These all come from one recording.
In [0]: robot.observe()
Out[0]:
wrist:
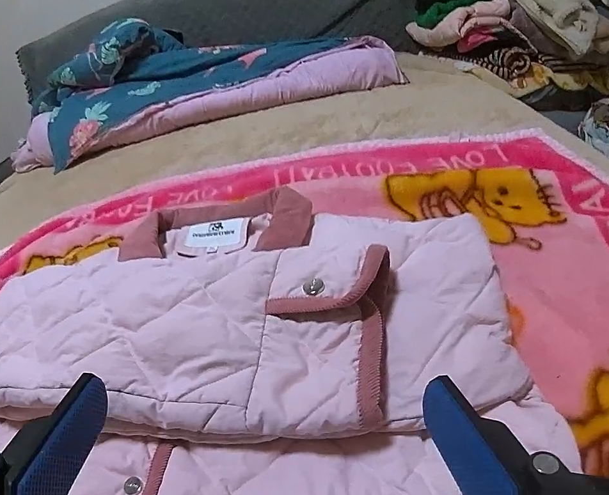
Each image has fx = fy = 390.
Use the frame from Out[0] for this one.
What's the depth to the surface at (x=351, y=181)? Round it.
~20 inches
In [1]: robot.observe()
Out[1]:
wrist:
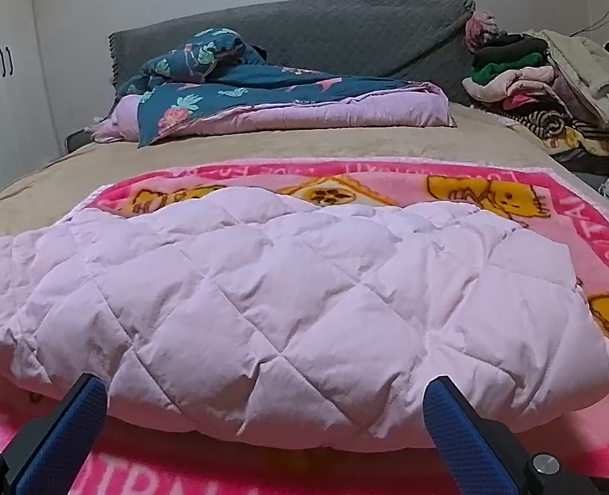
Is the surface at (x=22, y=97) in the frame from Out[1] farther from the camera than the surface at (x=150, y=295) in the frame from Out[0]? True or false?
True
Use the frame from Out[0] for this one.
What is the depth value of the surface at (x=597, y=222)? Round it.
~15 inches
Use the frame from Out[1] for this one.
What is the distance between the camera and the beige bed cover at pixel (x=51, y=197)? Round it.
~36 inches
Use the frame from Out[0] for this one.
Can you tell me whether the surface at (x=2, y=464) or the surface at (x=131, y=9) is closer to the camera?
The surface at (x=2, y=464)
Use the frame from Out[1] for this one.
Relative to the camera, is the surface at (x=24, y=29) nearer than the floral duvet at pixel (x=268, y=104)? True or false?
False
